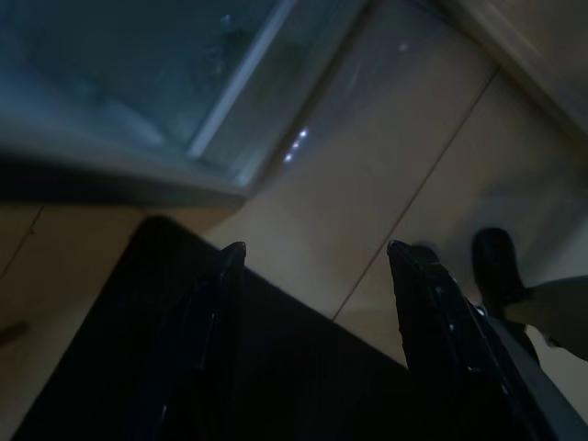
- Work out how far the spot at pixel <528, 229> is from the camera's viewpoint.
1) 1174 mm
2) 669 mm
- 2)
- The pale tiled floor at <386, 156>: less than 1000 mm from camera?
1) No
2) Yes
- 2)
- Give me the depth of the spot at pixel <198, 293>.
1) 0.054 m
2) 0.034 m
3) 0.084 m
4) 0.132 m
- 3)
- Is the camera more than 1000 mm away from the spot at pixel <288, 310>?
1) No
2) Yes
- 1)
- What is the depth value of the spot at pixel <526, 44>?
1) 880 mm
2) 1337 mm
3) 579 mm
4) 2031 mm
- 3)
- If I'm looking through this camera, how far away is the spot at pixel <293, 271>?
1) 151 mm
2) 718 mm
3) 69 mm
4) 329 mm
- 2)
